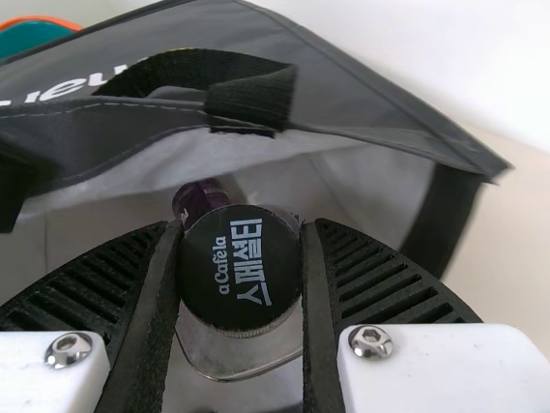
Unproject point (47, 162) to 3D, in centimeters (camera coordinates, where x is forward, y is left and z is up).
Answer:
(12.4, 7.6, 1.5)

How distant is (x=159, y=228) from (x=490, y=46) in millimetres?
345

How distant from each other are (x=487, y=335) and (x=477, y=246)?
0.32 m

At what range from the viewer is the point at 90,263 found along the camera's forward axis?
9.3 cm

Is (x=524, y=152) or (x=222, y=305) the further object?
(x=524, y=152)

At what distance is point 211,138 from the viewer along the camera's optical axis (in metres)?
0.15

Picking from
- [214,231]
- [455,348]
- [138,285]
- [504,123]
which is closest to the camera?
[455,348]

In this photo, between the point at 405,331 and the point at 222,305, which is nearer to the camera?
the point at 405,331

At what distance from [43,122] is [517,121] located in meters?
0.40

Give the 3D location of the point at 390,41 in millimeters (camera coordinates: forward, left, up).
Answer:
(393, -119, 172)

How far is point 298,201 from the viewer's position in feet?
1.28

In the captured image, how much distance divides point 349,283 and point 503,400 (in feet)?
0.12

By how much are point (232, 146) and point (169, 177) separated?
30 millimetres

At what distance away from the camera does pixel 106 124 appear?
0.12 m

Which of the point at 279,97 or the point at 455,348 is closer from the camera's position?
the point at 455,348

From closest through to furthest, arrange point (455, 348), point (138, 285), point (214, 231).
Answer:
1. point (455, 348)
2. point (138, 285)
3. point (214, 231)

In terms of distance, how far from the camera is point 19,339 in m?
0.06

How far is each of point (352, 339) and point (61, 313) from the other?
59mm

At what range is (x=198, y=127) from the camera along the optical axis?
137mm

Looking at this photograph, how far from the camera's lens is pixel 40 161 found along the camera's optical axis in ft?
0.40

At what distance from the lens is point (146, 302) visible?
0.08m

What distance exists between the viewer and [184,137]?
0.467 ft

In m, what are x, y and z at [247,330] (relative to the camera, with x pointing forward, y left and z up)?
(0.108, 0.008, -0.035)
